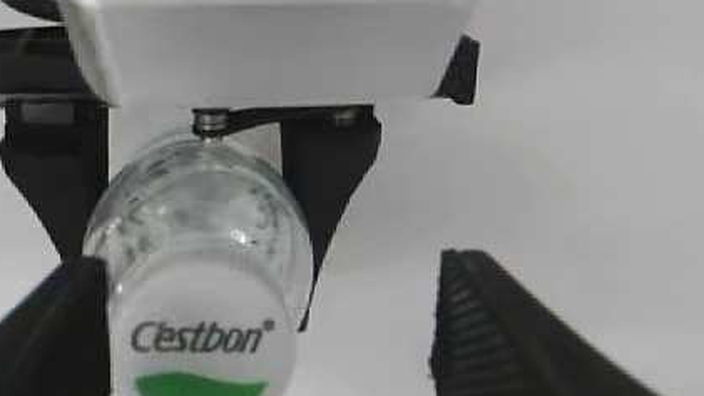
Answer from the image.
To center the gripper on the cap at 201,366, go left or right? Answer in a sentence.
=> In the photo, the cap at 201,366 is found to the left of the gripper.
